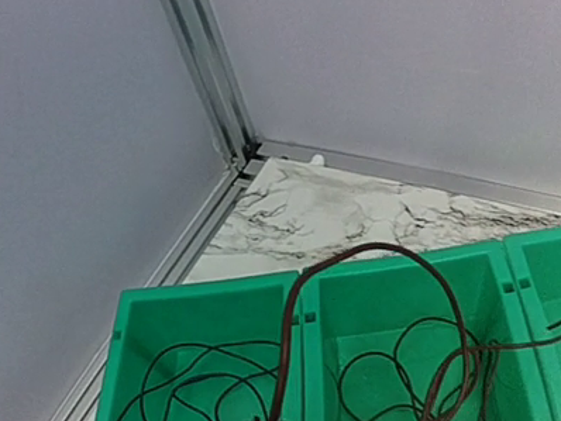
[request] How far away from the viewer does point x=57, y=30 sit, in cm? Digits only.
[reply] 31.7
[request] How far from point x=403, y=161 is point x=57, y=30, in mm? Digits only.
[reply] 330
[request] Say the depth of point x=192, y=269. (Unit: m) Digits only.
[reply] 0.405
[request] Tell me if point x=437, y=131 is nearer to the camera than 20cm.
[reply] No.
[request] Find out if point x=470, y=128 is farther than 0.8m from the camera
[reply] No.
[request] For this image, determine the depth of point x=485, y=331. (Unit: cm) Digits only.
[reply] 27.3
